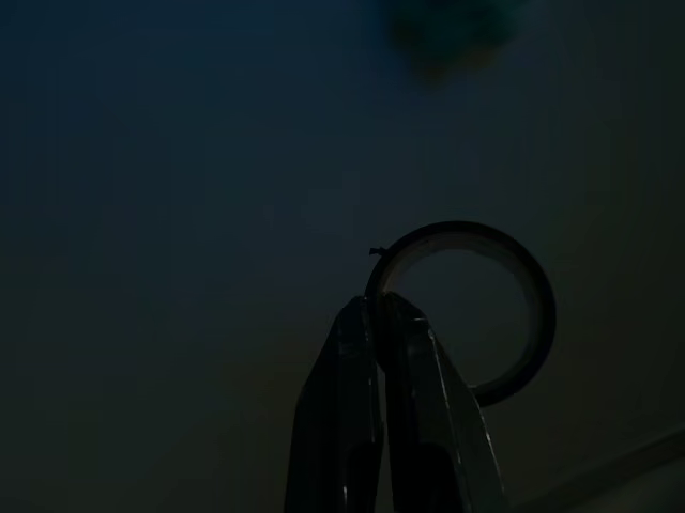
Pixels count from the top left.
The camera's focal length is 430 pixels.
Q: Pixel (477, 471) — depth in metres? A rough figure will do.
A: 0.06
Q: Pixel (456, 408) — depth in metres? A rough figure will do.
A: 0.07
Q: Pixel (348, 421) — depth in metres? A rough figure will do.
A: 0.07
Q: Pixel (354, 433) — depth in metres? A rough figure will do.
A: 0.07
